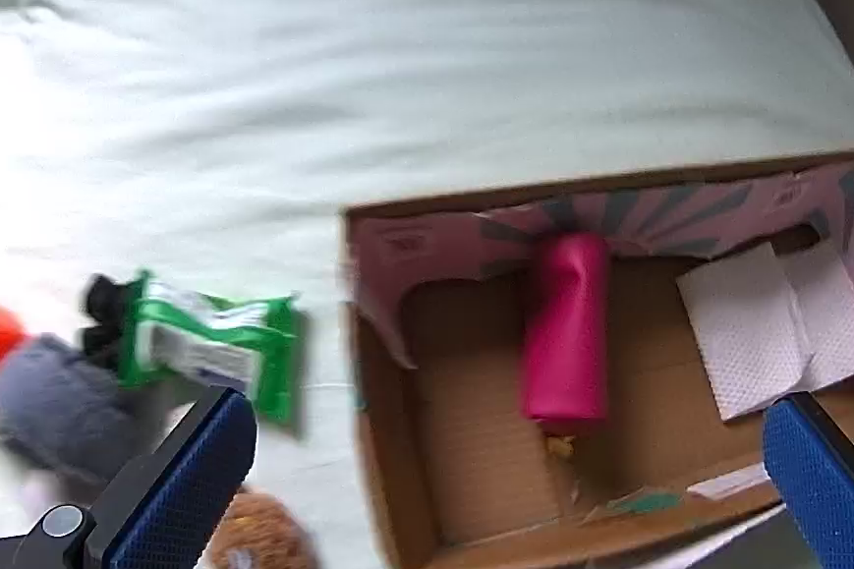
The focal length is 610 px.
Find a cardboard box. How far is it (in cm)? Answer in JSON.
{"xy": [404, 496], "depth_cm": 25.7}
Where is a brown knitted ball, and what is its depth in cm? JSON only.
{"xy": [263, 552], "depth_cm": 26.3}
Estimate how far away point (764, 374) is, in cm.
34.4
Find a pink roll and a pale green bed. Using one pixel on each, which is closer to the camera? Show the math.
Pink roll: at (566, 344), depth ≈ 28.7 cm
Pale green bed: at (512, 34), depth ≈ 45.2 cm
Depths: 28.7 < 45.2
Closer: pink roll
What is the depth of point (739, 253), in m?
0.383
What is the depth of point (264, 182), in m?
0.385
